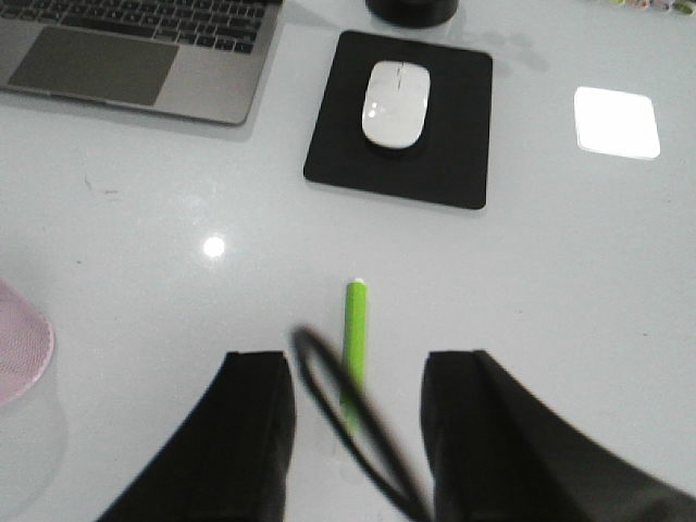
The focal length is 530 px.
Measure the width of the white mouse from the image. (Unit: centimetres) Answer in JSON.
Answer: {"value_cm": 5.7}
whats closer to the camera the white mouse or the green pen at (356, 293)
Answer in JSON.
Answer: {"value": "green pen"}
